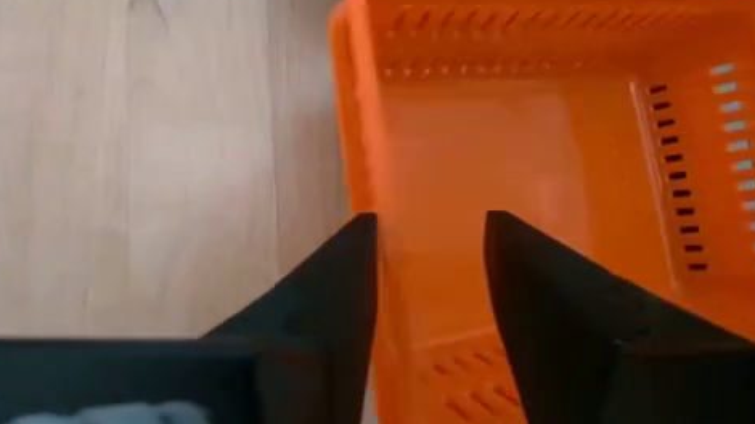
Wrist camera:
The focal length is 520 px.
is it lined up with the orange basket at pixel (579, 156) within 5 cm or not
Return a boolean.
false
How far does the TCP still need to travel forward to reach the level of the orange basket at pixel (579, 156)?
around 3.4 in
